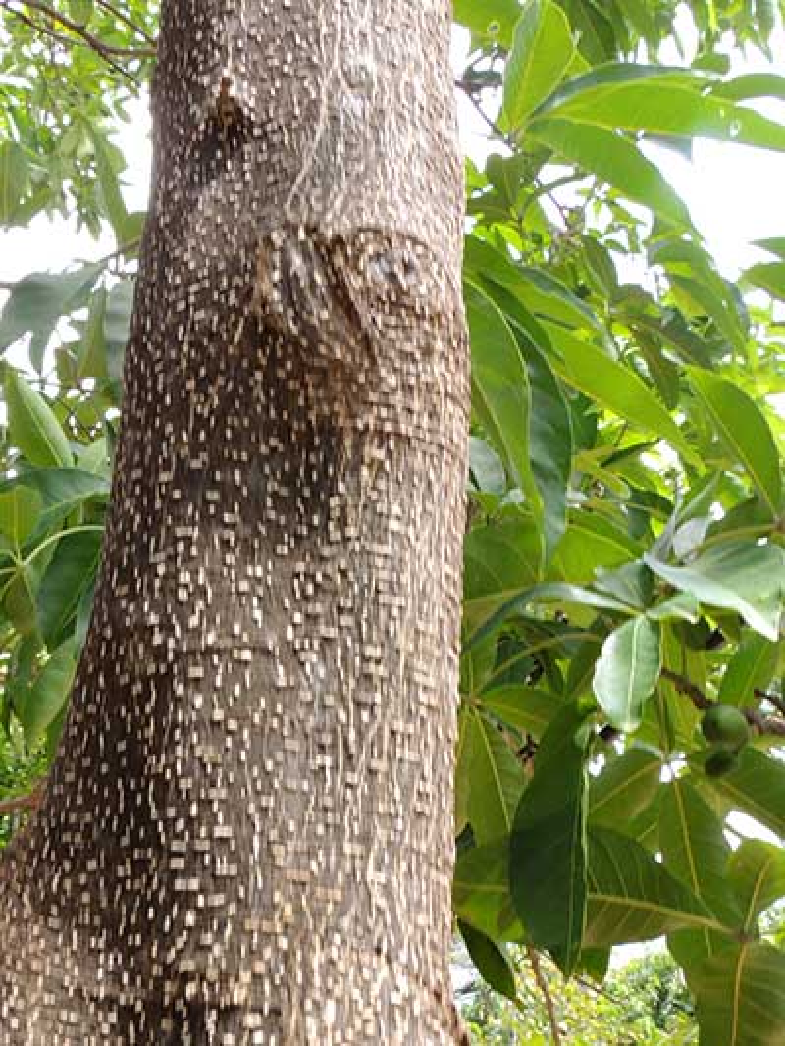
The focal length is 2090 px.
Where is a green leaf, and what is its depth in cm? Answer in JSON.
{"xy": [501, 389], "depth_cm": 150.9}
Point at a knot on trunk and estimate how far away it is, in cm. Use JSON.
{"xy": [346, 293], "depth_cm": 117.9}
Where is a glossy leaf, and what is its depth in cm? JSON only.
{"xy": [554, 842], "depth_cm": 149.7}
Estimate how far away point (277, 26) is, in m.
1.302
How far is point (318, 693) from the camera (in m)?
1.106
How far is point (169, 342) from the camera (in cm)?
119.8
